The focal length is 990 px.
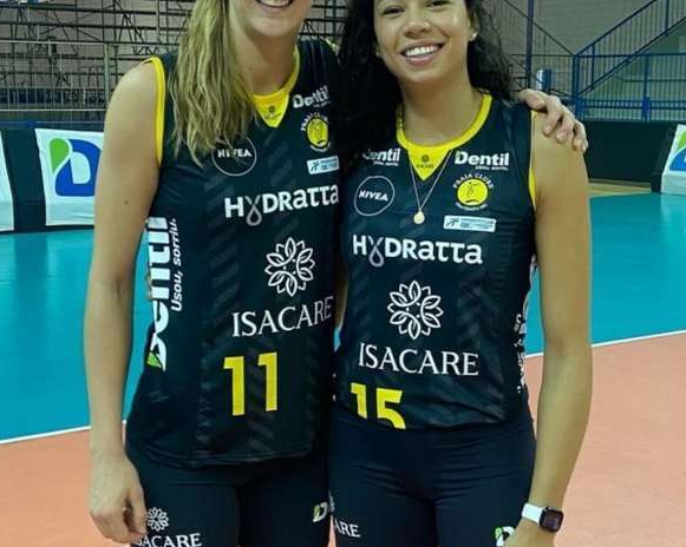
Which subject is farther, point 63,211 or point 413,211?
point 63,211

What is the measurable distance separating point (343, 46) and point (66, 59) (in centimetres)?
1873

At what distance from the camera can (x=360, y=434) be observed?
2.06 metres

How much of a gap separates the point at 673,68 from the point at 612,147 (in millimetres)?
4014

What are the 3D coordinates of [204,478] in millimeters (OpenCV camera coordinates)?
(-281, 417, 2033)

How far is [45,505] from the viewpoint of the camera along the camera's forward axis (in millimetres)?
4056

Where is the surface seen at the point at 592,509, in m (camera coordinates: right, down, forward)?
(1.01, 0.96, 4.02)

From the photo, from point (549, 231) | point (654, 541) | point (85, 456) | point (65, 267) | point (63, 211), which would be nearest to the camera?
point (549, 231)

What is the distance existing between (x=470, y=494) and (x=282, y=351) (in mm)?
474

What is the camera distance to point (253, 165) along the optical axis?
1.98 meters

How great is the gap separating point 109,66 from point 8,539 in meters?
12.5

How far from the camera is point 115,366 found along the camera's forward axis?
201cm

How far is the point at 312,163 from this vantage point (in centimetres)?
204

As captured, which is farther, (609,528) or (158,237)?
(609,528)

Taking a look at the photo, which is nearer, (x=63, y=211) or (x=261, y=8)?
(x=261, y=8)

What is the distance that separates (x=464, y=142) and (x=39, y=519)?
2674 mm

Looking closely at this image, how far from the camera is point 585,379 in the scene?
196 cm

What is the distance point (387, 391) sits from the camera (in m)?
2.01

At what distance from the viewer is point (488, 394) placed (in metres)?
1.99

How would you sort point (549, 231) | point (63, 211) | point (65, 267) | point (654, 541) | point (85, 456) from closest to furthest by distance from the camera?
point (549, 231), point (654, 541), point (85, 456), point (65, 267), point (63, 211)

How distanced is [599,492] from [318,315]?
8.31 feet

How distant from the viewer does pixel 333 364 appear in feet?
7.04

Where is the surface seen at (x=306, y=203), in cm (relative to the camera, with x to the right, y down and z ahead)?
(-7, -14, 202)
